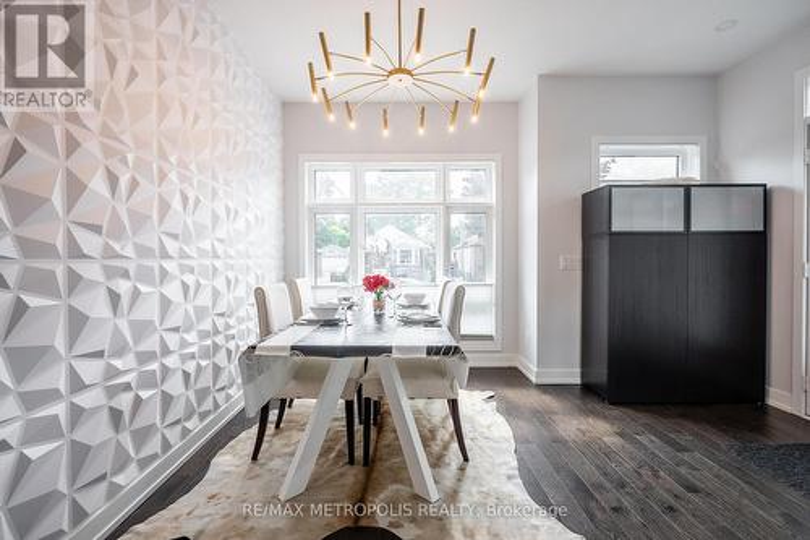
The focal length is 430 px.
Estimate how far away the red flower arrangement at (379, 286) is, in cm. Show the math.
Endpoints: (363, 277), (384, 296)
Actual size ≈ 17.6 cm
Size in pixels = √((384 - 363)² + (296 - 277)²) = 28 px
Distance = focal length × actual size / size in pixels = 430 × 17.6 / 28 = 270.3 cm
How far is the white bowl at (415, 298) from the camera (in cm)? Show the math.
Endpoints: (402, 298), (426, 297)
Actual size ≈ 17.1 cm
Size in pixels = √((426 - 402)² + (298 - 297)²) = 24 px
Distance = focal length × actual size / size in pixels = 430 × 17.1 / 24 = 306.4 cm
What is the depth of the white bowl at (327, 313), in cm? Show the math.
Endpoints: (310, 313), (340, 311)
Actual size ≈ 16.9 cm
Size in pixels = √((340 - 310)² + (313 - 311)²) = 30 px
Distance = focal length × actual size / size in pixels = 430 × 16.9 / 30 = 242.2 cm
